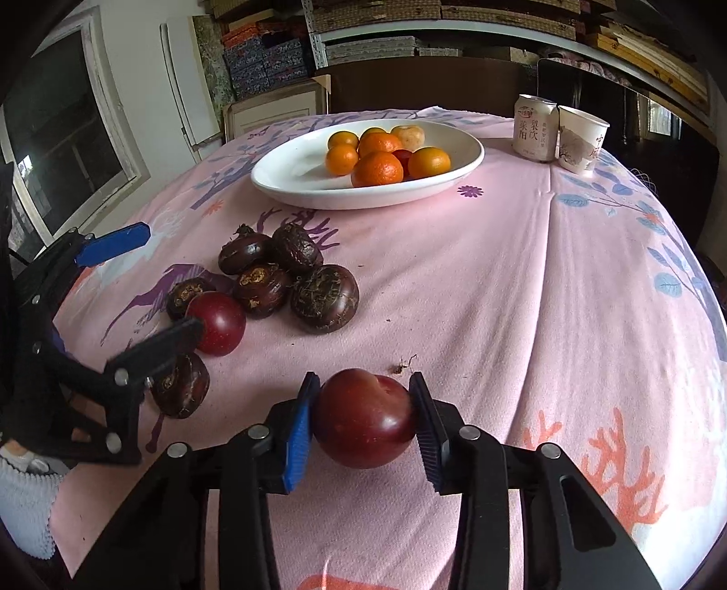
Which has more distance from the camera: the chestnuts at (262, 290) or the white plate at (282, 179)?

The white plate

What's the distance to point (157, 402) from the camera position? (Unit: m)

0.124 metres

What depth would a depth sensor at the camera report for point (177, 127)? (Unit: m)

0.959 metres

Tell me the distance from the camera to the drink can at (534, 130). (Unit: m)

0.256 metres

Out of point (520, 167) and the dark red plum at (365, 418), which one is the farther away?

Point (520, 167)

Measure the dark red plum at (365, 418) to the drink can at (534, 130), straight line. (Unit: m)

0.384 metres

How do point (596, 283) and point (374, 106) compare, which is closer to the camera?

Point (596, 283)

